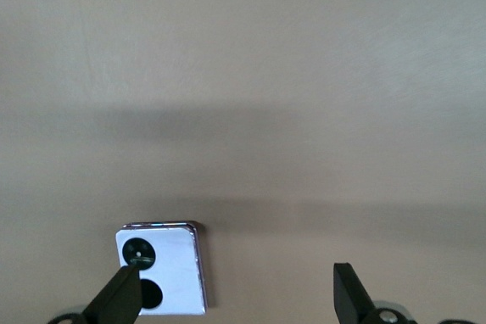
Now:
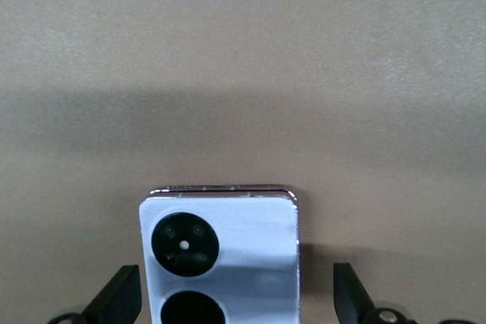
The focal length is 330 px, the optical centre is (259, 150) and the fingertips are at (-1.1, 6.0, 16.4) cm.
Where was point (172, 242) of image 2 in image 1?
[132, 253]
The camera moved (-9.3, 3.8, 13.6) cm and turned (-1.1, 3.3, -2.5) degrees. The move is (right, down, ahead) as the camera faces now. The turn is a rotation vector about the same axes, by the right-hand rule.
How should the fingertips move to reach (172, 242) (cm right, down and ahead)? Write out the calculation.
In image 1: (132, 253)
Lens distortion: small
Without the rotation = (132, 253) rotated by (1.1, -3.3, 2.5) degrees = (106, 242)
Shift in x = 106 - 172 = -66 px
Pixels from centre = 106 - 259 = -153 px
Depth = (focal length × move right - pixels from centre × move ahead) / shift = (330 × (-9.3) - (-153) × 13.6) / (-66) = (-3069 - (-2080.8)) / (-66) = -988.2 / (-66) = 15.0 cm
Right of the camera = (x - centre x) × depth / focal length = (172 - 259) × 15.0 / 330 = -4.0 cm
Down from the camera = (y - centre y) × depth / focal length = (242 - 150) × 15.0 / 330 = 4.2 cm
Offset = (right, down, depth) - fingertips = (-4.0, 4.2, 15.0) - (-1.1, 6.0, 16.4) = (-2.9, -1.8, -1.4) cm
Between the fingers? no
